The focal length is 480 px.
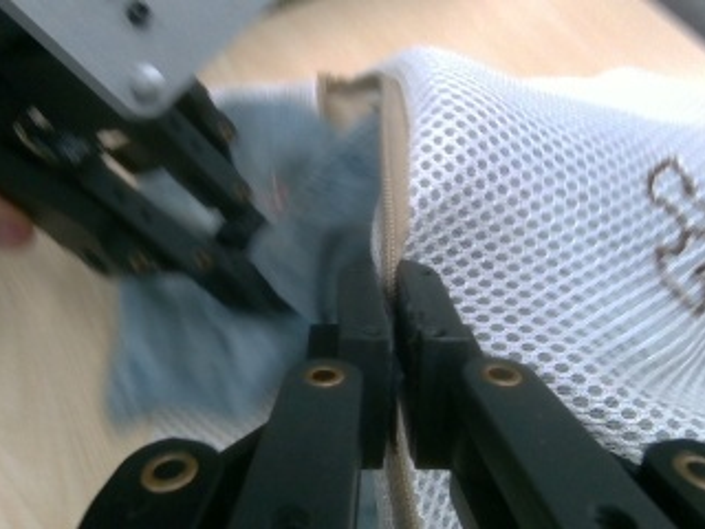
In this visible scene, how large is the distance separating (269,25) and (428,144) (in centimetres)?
23.7

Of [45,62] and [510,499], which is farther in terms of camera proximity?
[45,62]

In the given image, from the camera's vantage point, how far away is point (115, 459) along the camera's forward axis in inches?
7.45

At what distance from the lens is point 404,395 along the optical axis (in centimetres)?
8.4

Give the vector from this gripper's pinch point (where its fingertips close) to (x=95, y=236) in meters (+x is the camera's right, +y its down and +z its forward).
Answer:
(-0.081, -0.015, 0.025)

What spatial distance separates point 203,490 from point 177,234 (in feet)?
0.39

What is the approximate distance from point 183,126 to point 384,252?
9.2cm

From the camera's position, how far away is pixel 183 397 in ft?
0.65

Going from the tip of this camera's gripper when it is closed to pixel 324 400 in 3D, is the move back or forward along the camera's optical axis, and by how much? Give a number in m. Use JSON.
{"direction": "back", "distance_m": 0.048}

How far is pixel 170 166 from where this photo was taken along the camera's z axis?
170 millimetres

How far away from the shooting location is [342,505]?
48 mm

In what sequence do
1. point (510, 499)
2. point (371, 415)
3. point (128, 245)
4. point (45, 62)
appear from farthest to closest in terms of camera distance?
point (128, 245)
point (45, 62)
point (371, 415)
point (510, 499)

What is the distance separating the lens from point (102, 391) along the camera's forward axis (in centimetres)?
19.9

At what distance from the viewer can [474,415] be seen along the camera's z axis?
65 millimetres

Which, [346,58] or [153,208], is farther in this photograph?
[346,58]

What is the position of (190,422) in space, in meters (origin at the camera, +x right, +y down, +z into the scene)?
(-0.067, 0.065, 0.195)

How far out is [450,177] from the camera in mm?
126

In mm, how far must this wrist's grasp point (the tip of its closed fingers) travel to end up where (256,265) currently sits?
85

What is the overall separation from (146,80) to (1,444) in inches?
6.68

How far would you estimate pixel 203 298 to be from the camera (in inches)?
8.43

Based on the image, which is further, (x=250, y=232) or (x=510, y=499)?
(x=250, y=232)

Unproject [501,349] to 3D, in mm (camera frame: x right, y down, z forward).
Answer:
(40, 23, 129)

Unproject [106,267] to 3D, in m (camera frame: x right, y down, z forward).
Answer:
(-0.079, 0.001, 0.151)

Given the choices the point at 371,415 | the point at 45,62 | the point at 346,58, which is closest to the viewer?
the point at 371,415

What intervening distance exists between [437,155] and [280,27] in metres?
0.24

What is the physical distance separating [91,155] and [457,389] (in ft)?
0.39

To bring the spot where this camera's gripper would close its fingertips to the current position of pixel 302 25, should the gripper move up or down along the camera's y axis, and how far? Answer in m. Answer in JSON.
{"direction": "up", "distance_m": 0.166}
